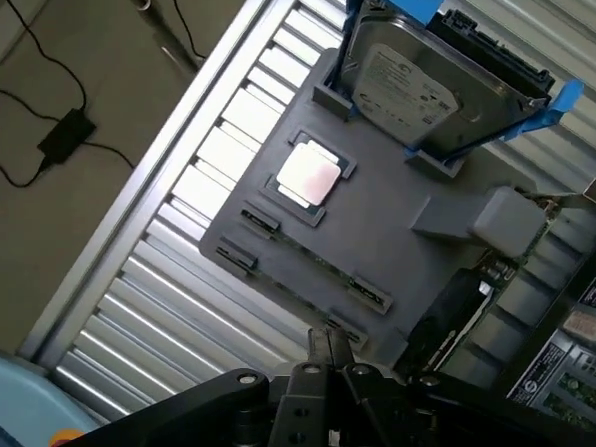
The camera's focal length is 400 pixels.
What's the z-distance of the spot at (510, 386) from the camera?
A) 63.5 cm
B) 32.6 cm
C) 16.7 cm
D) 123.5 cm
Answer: B
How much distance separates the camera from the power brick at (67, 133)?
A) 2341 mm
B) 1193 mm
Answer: B
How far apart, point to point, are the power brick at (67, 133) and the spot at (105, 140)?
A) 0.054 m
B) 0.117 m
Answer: B
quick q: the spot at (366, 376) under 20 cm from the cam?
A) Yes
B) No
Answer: A
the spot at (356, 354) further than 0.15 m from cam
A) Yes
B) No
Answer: A
